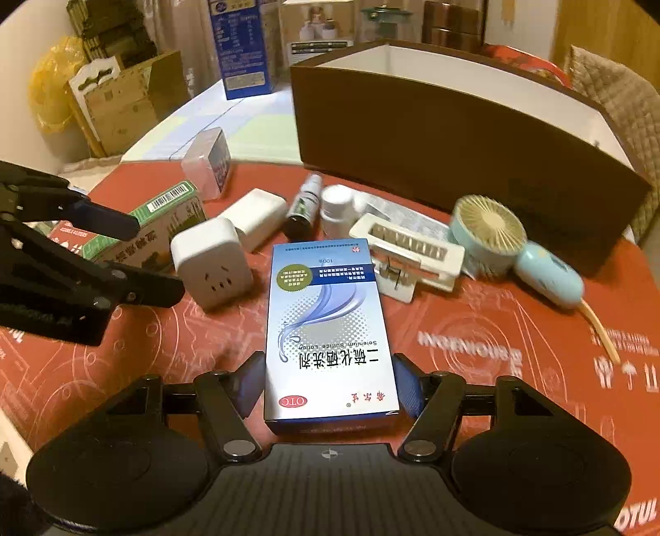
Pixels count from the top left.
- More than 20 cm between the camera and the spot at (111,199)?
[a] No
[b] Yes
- b
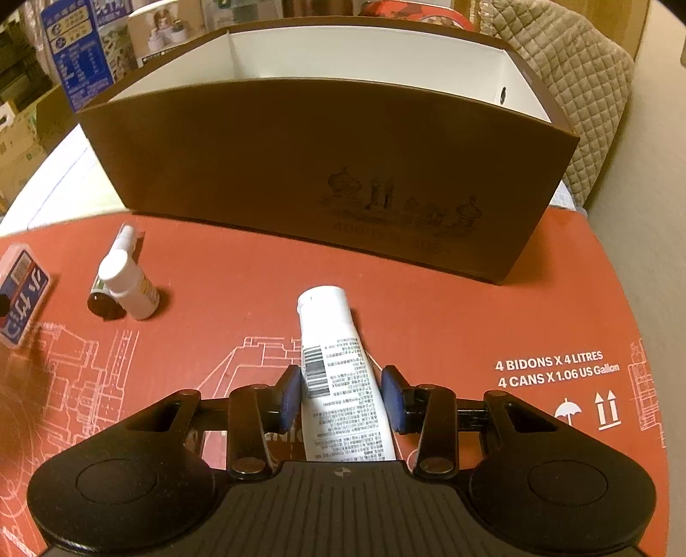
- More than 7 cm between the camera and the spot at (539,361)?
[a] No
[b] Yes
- b
